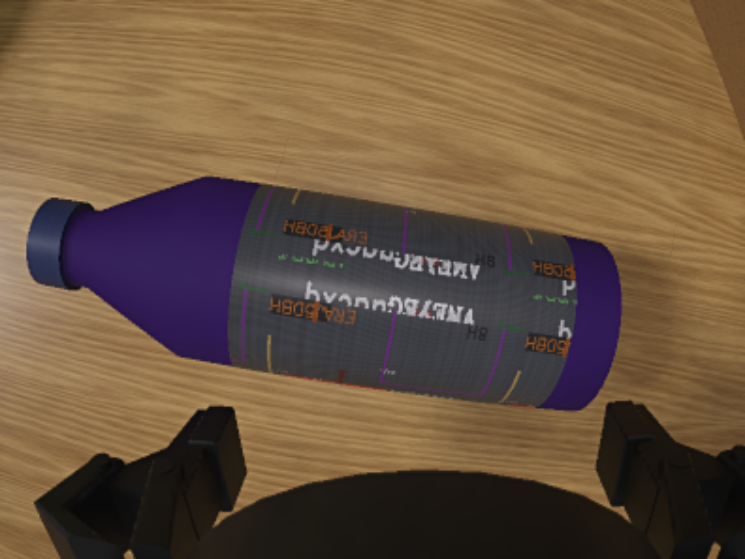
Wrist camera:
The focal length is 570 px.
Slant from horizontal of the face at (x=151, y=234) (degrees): 29 deg
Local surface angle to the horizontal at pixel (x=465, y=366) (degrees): 32 deg
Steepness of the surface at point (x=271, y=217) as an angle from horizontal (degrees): 36 deg
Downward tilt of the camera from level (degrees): 87 deg
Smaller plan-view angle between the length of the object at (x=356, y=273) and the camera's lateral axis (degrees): 9 deg
